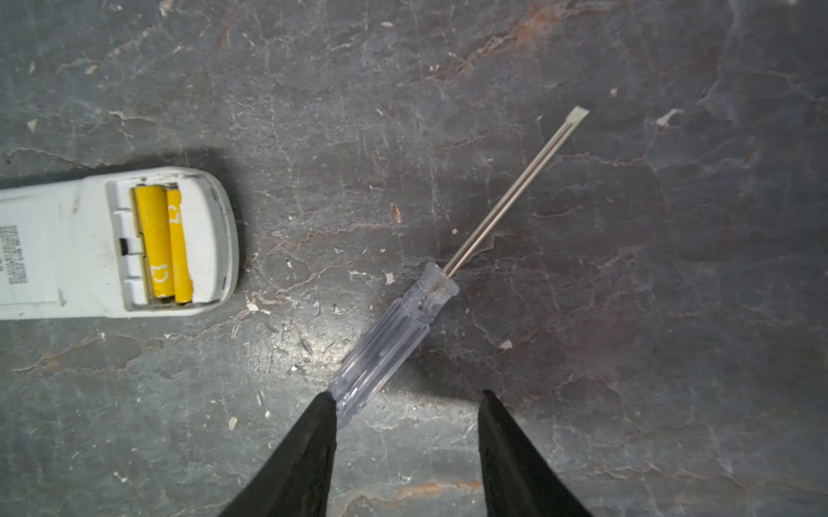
Lining the jaws up with the screwdriver requires a translation of 7 mm to the left and 1 mm up.
Along the gripper's pointing direction, the screwdriver lies ahead of the fingertips by 27 mm.
